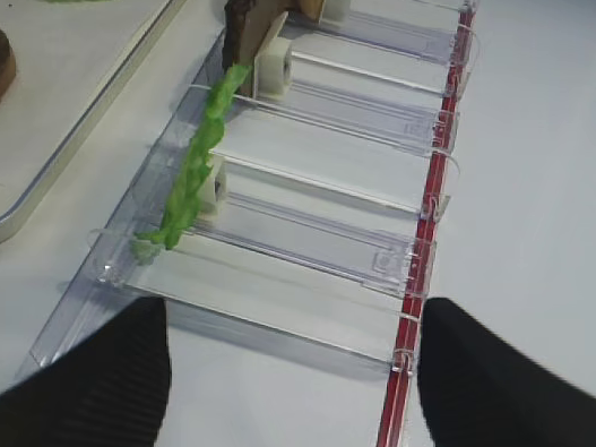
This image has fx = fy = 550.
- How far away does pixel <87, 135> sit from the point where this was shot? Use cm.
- 37 cm.
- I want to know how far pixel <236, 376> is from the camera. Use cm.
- 28 cm.
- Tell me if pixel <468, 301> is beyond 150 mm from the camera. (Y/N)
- Y.
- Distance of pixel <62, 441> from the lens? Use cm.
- 7 cm.
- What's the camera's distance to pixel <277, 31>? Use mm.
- 353 mm.
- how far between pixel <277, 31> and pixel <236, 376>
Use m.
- 0.21 m.
